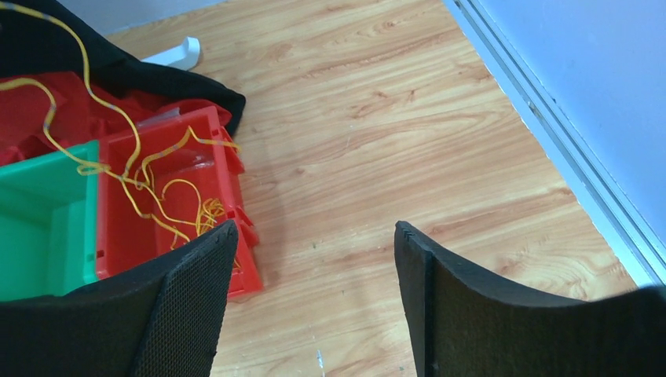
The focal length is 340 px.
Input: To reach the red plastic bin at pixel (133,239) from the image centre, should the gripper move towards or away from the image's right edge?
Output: away from
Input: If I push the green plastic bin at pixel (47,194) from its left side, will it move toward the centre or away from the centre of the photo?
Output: toward the centre
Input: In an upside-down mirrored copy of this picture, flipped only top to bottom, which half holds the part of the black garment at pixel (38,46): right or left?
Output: left
